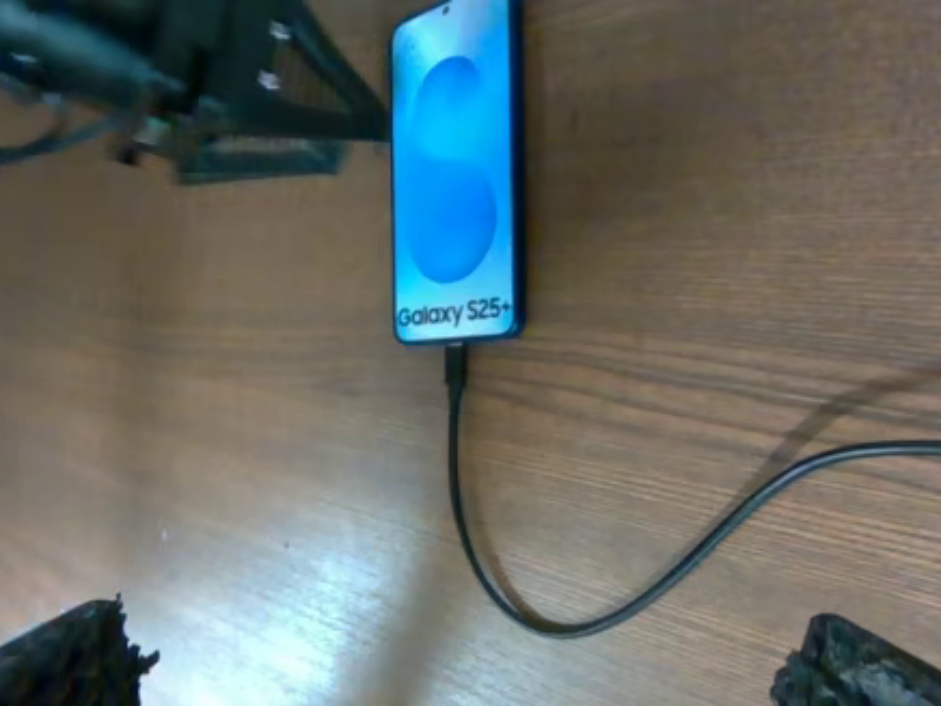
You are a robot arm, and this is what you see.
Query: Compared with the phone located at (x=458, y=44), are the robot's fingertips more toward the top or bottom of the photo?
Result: The robot's fingertips are nearer the bottom of the photo than the phone located at (x=458, y=44).
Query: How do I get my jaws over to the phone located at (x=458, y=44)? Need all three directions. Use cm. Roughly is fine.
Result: 1cm left, 8cm up and 28cm forward from the fingertips.
